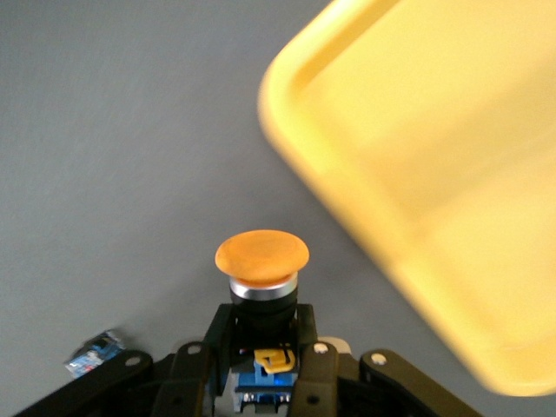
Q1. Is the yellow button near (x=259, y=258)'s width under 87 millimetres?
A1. yep

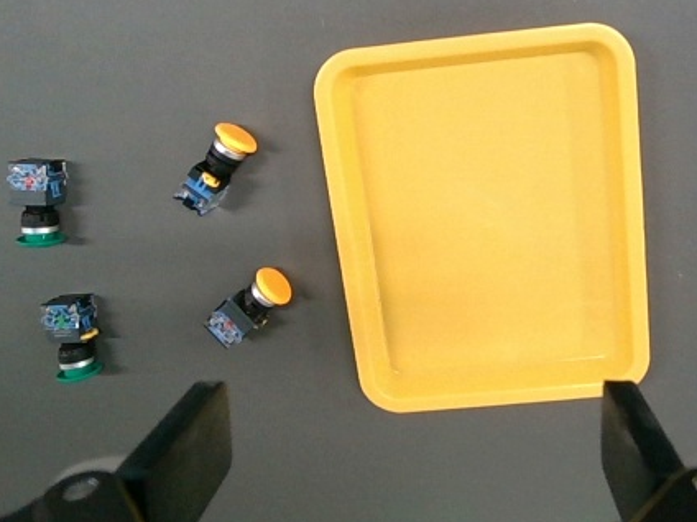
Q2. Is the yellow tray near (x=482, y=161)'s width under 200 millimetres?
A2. nope

